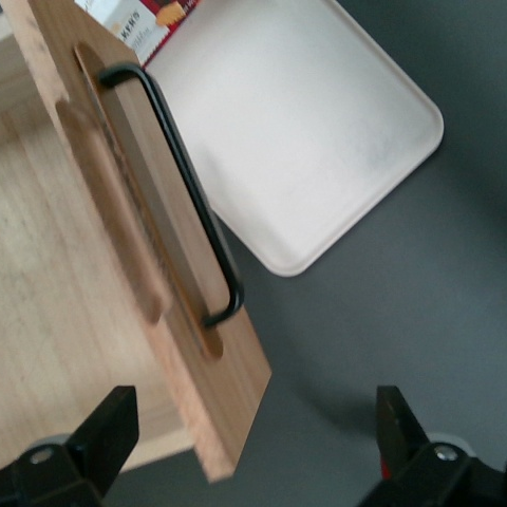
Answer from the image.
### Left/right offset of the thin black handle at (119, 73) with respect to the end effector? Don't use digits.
Left: seven centimetres.

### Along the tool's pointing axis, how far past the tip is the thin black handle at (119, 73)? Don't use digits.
Seven centimetres.

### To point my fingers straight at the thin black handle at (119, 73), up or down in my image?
Up.

